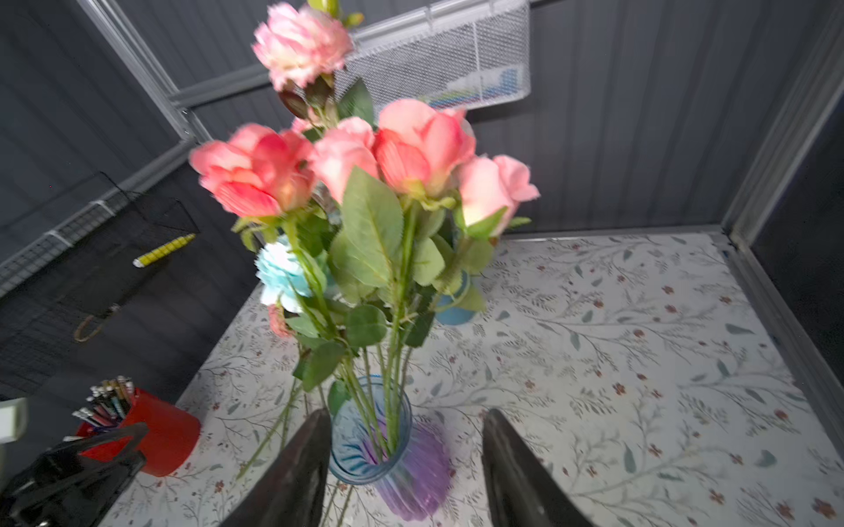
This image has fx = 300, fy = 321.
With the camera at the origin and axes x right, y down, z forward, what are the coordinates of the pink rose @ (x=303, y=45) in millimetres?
(-72, -140, 208)
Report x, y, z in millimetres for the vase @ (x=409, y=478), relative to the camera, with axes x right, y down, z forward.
(3, 245, 349)
